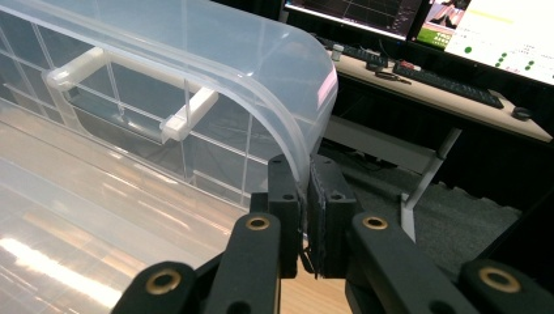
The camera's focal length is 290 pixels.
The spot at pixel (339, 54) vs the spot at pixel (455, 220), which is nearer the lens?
the spot at pixel (339, 54)
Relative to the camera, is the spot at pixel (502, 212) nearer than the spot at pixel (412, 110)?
no
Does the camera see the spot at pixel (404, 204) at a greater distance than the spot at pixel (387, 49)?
yes
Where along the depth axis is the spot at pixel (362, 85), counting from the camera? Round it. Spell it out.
three feet
